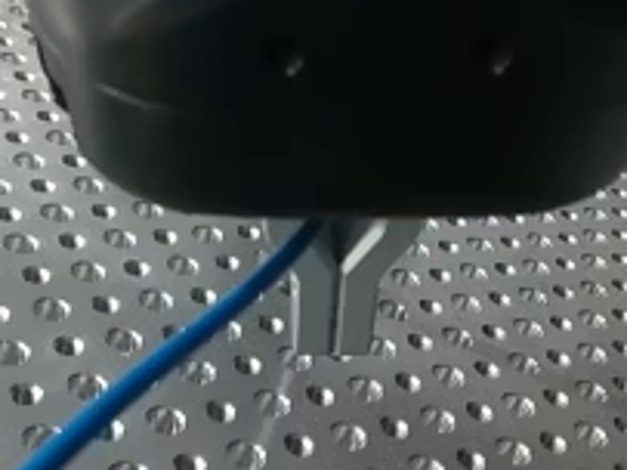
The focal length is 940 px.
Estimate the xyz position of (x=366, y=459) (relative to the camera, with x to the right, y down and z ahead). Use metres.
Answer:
(0.012, 0.053, 0.219)

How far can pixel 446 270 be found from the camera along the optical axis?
0.30m

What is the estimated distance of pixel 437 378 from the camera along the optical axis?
0.26m

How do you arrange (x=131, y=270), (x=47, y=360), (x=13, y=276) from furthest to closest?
(x=131, y=270)
(x=13, y=276)
(x=47, y=360)

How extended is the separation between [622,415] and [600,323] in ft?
0.16

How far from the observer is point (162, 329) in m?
0.24

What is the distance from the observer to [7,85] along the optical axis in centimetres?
32.3

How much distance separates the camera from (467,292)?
0.30m

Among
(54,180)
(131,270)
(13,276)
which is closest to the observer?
(13,276)

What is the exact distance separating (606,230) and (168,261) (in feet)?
0.60

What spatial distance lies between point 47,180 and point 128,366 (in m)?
0.08

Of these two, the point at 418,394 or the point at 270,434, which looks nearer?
the point at 270,434

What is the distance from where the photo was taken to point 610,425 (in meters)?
0.26

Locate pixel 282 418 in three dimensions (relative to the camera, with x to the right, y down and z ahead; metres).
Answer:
(-0.007, 0.044, 0.222)

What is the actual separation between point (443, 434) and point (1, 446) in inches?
4.24

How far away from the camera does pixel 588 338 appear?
11.60 inches

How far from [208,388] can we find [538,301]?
0.431 ft

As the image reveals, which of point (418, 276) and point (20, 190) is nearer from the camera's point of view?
point (20, 190)

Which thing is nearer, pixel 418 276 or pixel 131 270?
pixel 131 270

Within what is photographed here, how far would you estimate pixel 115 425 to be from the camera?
0.674 feet

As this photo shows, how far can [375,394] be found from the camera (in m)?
0.24

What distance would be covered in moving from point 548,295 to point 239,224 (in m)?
0.10

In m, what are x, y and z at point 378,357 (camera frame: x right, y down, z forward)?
(0.018, 0.033, 0.255)
